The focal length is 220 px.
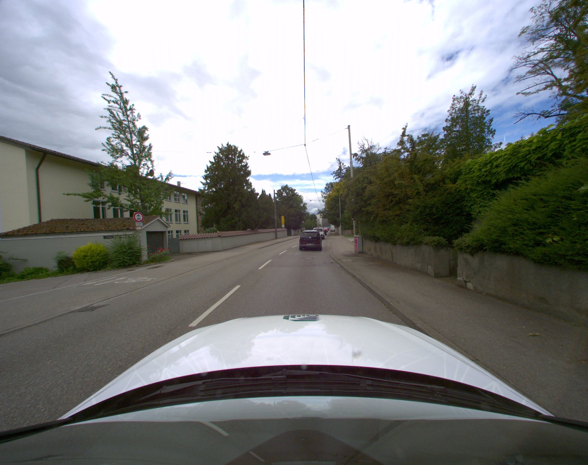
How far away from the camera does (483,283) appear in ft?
14.7

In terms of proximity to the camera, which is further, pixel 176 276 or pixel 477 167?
pixel 176 276

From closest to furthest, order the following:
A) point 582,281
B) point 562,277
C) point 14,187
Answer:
point 582,281 → point 562,277 → point 14,187

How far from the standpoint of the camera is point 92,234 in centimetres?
1301

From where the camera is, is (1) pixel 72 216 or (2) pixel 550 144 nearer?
(2) pixel 550 144

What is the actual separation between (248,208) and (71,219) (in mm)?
17449

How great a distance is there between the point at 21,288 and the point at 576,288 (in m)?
15.4

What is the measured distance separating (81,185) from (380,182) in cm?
2486

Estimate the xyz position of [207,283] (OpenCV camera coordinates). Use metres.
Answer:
(-2.99, 1.71, 7.28)

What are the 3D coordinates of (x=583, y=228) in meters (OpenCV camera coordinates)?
(3.68, -0.04, 2.84)

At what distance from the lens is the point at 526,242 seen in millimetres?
3490

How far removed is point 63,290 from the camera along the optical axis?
7.42 meters

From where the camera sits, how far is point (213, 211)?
28.8 m

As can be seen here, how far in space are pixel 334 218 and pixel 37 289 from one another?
141 feet

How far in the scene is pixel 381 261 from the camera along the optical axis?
9.84 meters

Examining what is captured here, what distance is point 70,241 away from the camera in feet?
41.4

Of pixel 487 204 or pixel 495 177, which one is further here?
pixel 495 177

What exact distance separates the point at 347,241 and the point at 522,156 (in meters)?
22.4

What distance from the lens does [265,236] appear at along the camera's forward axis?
116ft

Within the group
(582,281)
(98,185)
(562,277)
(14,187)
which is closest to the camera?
(582,281)

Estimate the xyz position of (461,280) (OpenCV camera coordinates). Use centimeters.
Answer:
(376, 111, 506)

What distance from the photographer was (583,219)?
9.26 ft

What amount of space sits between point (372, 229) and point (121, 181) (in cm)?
2339
